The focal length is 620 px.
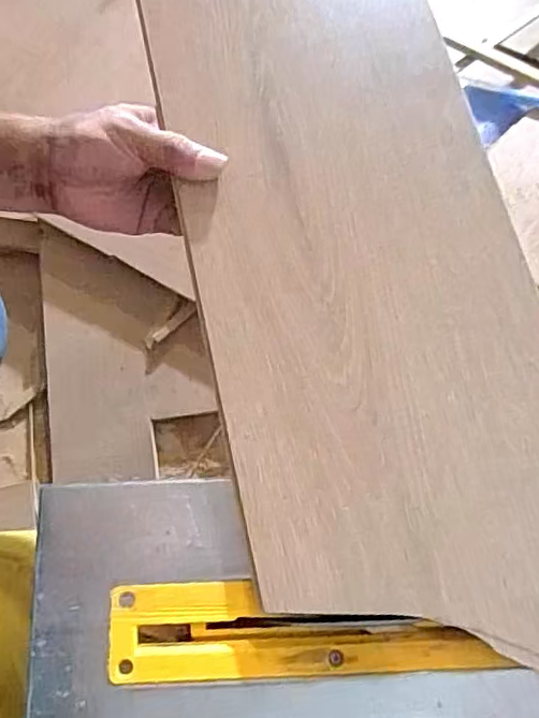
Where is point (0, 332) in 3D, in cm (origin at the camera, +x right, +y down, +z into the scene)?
(-15.5, -1.6, 35.8)

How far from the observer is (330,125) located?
1.353 ft

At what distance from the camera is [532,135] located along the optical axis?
0.753m

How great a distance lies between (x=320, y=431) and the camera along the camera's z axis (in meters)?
0.354

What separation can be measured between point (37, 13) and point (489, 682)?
0.963 m

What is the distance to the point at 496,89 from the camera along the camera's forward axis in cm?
78.2

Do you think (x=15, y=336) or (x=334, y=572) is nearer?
(x=334, y=572)

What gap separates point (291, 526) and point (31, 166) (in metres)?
0.278

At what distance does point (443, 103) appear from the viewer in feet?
1.350

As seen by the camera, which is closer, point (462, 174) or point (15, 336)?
point (462, 174)

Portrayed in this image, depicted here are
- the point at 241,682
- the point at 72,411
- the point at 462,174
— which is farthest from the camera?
the point at 72,411

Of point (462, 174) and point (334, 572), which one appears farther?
point (462, 174)

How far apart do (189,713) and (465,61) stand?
77.8 cm

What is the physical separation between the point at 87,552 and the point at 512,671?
9.38 inches

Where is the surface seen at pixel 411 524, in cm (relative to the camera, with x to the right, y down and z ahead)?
(7.8, 9.0, 33.7)

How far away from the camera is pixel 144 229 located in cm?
43.6

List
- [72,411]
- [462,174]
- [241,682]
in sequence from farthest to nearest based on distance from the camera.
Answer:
[72,411] → [462,174] → [241,682]

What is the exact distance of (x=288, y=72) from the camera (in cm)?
42.6

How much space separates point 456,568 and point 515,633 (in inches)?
1.67

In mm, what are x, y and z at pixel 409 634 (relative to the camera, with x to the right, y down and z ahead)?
(76, 149, 334)

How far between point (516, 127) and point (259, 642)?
68.6 centimetres

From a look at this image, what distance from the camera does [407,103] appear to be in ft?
1.360

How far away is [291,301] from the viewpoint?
37.7cm
